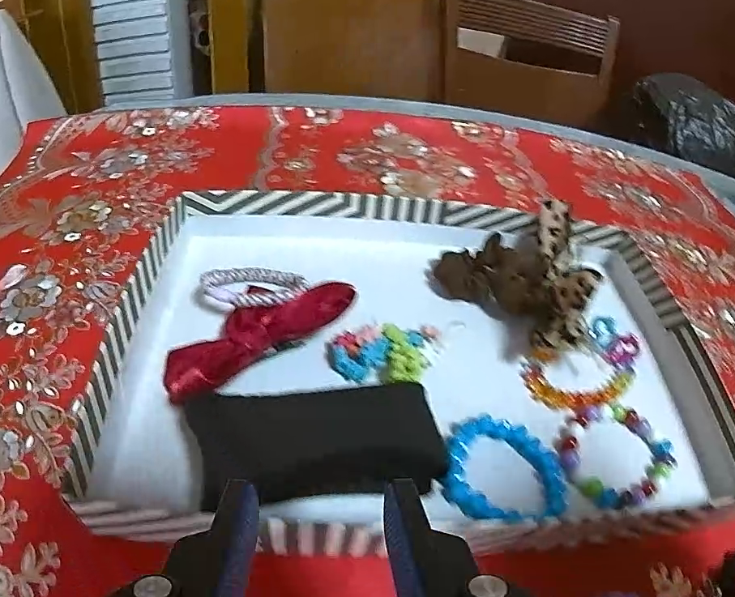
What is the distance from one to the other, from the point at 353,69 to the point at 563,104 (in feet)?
1.438

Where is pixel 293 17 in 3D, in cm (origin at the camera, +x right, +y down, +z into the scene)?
(-13.6, -58.6, 90.5)

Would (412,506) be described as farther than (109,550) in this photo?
No

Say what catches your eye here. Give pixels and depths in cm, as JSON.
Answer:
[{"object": "leopard-print bow", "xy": [554, 293], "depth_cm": 26.2}, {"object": "flat black fabric pouch", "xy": [315, 443], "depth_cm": 18.9}, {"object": "red velvet bow", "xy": [242, 342], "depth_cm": 23.6}]

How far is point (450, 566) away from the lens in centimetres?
8.1

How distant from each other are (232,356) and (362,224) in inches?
5.88

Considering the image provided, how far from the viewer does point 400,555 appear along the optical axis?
9.3cm

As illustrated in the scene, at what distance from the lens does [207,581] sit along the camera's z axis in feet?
0.240

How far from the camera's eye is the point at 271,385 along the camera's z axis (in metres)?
0.246

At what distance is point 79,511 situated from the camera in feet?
0.513

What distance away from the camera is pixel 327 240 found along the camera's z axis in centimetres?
34.5

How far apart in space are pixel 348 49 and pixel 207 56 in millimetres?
392

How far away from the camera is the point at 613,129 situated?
35.50 inches

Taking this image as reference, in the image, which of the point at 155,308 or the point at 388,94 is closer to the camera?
the point at 155,308

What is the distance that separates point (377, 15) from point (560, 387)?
34.98 inches

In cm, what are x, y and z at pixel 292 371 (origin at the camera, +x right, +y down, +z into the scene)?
(-3.9, 3.8, 25.4)

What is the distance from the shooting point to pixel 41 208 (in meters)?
0.372

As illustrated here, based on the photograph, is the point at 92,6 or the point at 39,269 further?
the point at 92,6
